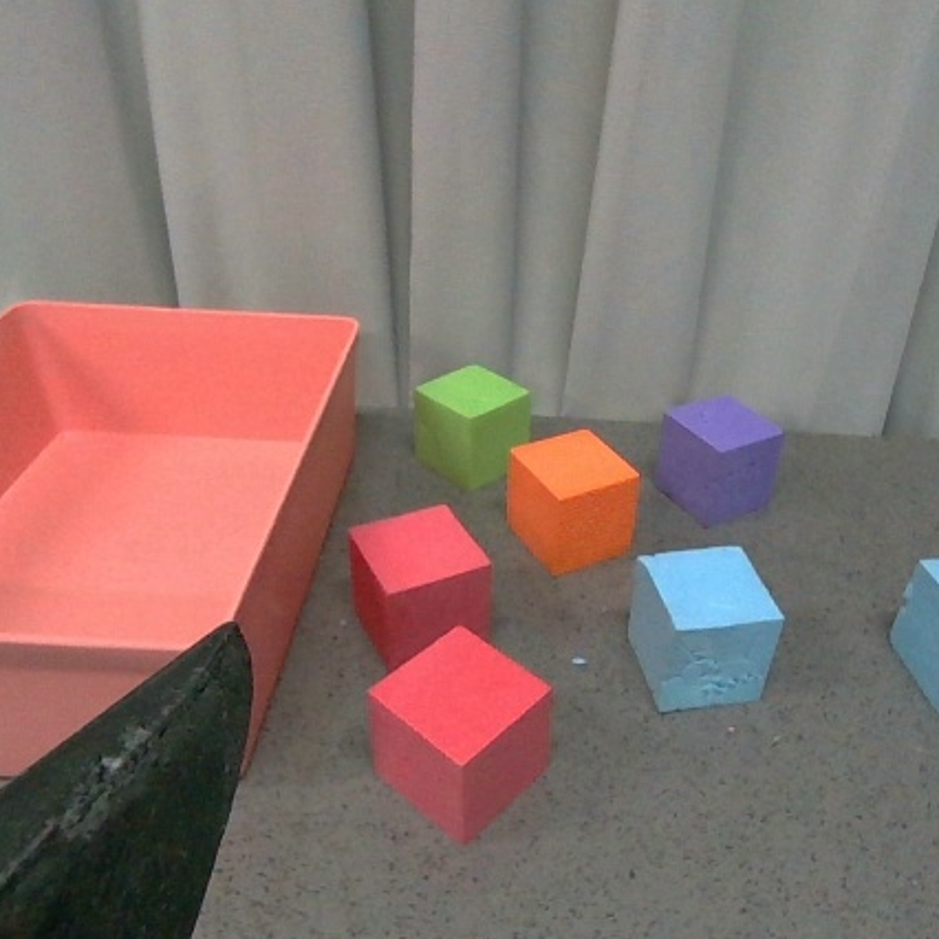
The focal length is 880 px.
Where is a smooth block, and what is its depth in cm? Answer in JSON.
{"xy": [459, 721], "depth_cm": 37.5}
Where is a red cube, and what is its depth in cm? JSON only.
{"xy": [422, 574], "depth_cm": 45.6}
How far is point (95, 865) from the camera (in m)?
0.069
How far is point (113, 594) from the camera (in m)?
0.518
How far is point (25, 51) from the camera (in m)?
0.574
